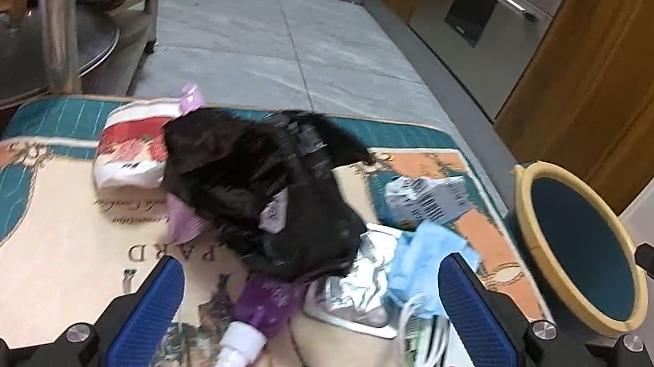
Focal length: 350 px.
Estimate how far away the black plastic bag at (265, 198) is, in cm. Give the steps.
Actual size: about 8.1 cm
Edges: (263, 271), (268, 116)
Apparent size = sqrt((268 - 263)^2 + (271 - 116)^2) = 155 px
Distance = focal length * actual size / apparent size = 350 * 8.1 / 155 = 18.3 cm
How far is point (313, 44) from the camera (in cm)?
108.9
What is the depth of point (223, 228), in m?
0.197
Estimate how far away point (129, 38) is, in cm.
62.8
